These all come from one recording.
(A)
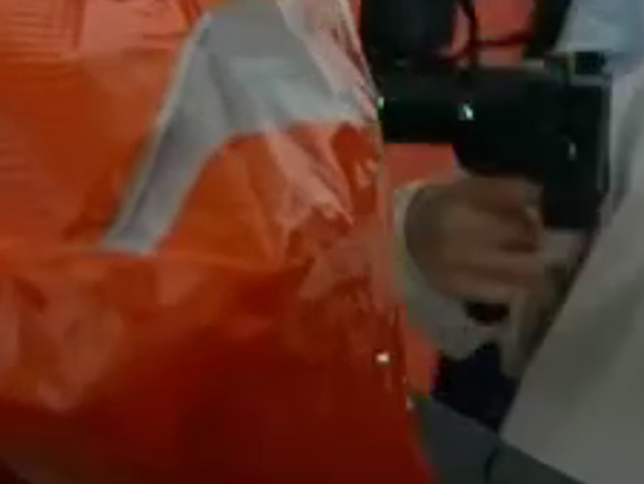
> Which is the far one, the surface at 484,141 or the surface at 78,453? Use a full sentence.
Of the surface at 484,141 and the surface at 78,453, the more distant from the viewpoint is the surface at 484,141.
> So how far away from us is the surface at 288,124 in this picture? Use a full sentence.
In this image, the depth of the surface at 288,124 is roughly 7.5 cm.
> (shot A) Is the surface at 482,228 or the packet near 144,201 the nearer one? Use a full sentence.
Out of the surface at 482,228 and the packet near 144,201, closest to the camera is the packet near 144,201.
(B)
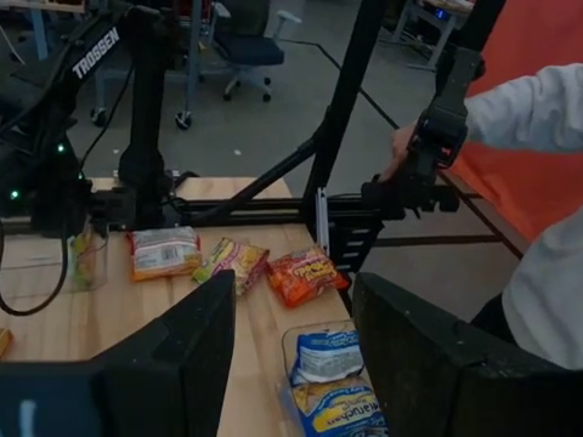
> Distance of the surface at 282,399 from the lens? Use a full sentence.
The surface at 282,399 appears at a camera distance of 61.0 cm.
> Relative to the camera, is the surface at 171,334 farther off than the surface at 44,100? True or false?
False
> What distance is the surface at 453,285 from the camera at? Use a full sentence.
From where the picture was taken, the surface at 453,285 is about 226.9 cm away.
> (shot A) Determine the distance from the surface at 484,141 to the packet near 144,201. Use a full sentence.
The estimated distance from the packet near 144,201 to the surface at 484,141 is 40.4 cm.
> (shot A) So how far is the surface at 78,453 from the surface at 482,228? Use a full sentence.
A straight line from the surface at 78,453 to the surface at 482,228 would be 42.7 cm long.
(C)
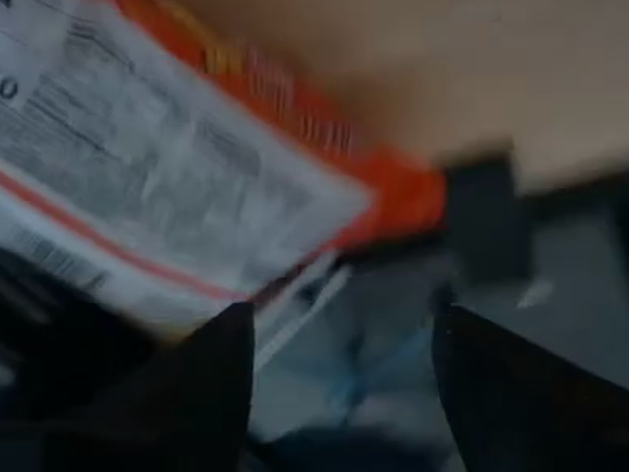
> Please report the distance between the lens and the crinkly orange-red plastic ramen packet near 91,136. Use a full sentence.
From where the picture was taken, the crinkly orange-red plastic ramen packet near 91,136 is about 13.4 cm away.
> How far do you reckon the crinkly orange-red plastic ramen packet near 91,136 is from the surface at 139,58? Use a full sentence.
A straight line from the crinkly orange-red plastic ramen packet near 91,136 to the surface at 139,58 would be 2.7 cm long.
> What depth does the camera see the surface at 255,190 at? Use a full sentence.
The surface at 255,190 is at a depth of 14.6 cm.
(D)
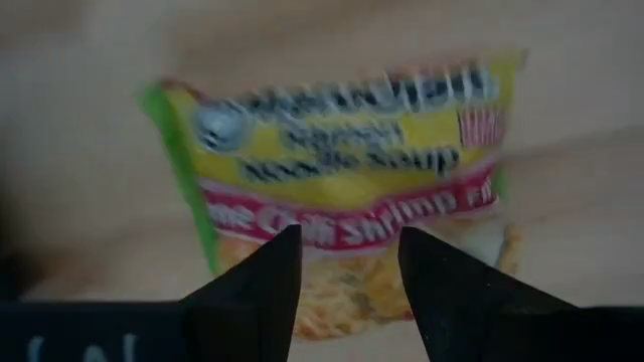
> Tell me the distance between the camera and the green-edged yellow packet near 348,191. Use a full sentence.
In camera coordinates, the green-edged yellow packet near 348,191 has a depth of 11.9 cm.
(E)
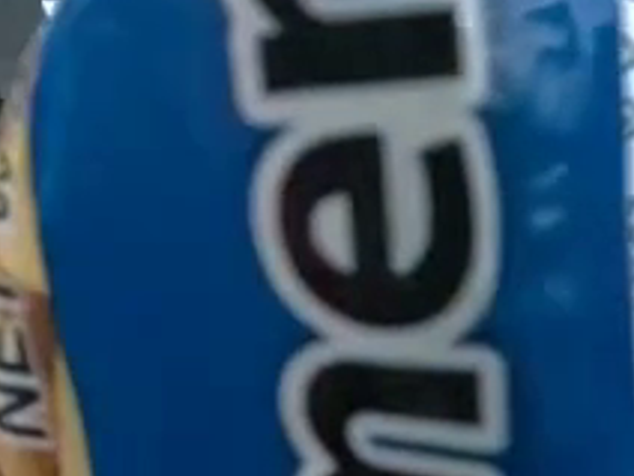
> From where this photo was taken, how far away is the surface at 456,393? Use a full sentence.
The distance from the camera to the surface at 456,393 is 5.7 cm.
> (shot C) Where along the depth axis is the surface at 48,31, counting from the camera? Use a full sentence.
The depth of the surface at 48,31 is 11.6 cm.
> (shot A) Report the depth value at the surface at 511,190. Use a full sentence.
The camera is separated from the surface at 511,190 by 47.6 cm.
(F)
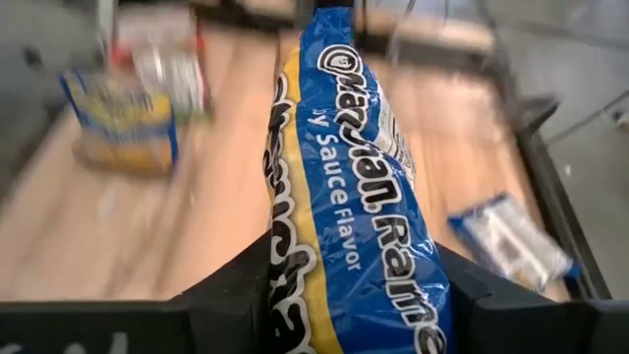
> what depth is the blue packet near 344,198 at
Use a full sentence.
From the viewpoint of this photo, the blue packet near 344,198 is 7.9 cm away.
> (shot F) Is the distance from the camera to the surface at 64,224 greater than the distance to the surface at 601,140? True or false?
False
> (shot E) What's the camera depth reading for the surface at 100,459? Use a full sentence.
Along the camera's viewing axis, the surface at 100,459 is 6.0 cm out.
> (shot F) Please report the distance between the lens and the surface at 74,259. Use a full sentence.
The surface at 74,259 has a depth from the camera of 35.3 cm.
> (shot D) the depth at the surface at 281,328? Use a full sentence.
The surface at 281,328 sits 7.7 cm from the camera.
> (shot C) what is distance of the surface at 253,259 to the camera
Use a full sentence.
The z-distance from the camera to the surface at 253,259 is 16.4 cm.
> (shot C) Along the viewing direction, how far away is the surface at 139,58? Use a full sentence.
Measured from the camera, the surface at 139,58 is 12.1 cm away.
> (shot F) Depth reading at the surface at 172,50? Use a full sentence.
The camera sees the surface at 172,50 at a depth of 51.5 cm.
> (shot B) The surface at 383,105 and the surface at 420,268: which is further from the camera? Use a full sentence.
For the surface at 383,105 versus the surface at 420,268, the deeper object is the surface at 383,105.
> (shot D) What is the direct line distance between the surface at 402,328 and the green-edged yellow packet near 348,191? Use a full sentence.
Measured in 3D, the distance from the surface at 402,328 to the green-edged yellow packet near 348,191 is 8.8 cm.
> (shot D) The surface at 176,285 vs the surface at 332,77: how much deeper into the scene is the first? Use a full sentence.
The difference in camera distance, the surface at 176,285 minus the surface at 332,77, is 3.6 cm.
